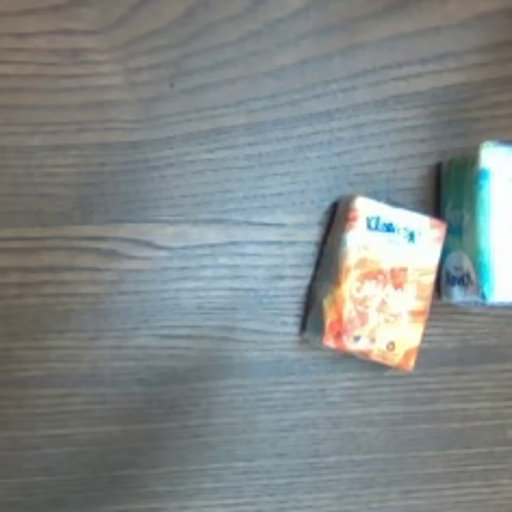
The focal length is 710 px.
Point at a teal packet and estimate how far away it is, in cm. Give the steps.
Pixel: (491, 178)
Edge pixels: (487, 302), (490, 141)
Size in pixels = √((490 - 487)² + (302 - 141)²) = 161 px
True size ≈ 7.4 cm
Depth = focal length × true size / size in pixels = 710 × 7.4 / 161 = 32.6 cm
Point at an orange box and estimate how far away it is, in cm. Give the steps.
Pixel: (380, 259)
Edge pixels: (355, 354), (397, 208)
Size in pixels = √((397 - 355)² + (354 - 208)²) = 152 px
True size ≈ 7.3 cm
Depth = focal length × true size / size in pixels = 710 × 7.3 / 152 = 34.1 cm
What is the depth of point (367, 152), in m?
0.368
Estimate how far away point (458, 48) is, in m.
0.380
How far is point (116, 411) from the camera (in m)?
0.341
